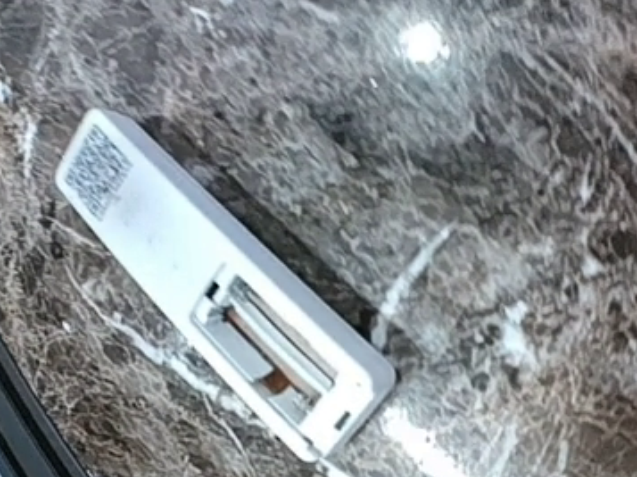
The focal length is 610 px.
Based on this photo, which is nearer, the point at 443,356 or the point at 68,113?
the point at 443,356

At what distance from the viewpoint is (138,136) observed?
8.42 inches

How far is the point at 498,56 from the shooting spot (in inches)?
6.78

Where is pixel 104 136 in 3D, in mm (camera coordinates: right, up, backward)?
(-78, 38, -214)

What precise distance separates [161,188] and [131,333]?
0.065 meters

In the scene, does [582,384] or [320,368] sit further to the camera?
[320,368]

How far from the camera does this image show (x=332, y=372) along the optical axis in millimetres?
174

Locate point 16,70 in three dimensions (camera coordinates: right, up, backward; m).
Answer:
(-0.153, 0.086, -0.278)

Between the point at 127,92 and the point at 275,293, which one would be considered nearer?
the point at 275,293

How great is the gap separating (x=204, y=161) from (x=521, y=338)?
12.5cm

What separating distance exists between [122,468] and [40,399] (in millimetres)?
58

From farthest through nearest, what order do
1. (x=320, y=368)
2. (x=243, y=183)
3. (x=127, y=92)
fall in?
1. (x=127, y=92)
2. (x=243, y=183)
3. (x=320, y=368)

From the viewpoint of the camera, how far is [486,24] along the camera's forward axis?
0.572 ft

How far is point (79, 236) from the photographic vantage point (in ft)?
0.808

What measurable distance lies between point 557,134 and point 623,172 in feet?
0.071

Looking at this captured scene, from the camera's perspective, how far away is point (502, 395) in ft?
0.543

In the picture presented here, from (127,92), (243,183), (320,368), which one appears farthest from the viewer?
(127,92)

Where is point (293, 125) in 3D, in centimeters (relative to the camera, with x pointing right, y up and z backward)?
(-0.9, 3.7, -20.2)

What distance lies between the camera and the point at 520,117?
168 mm

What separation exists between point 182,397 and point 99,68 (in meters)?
0.142

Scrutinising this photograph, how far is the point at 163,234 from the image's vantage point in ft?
0.647

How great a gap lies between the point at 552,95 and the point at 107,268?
0.578 ft

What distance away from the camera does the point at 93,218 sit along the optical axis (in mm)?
213
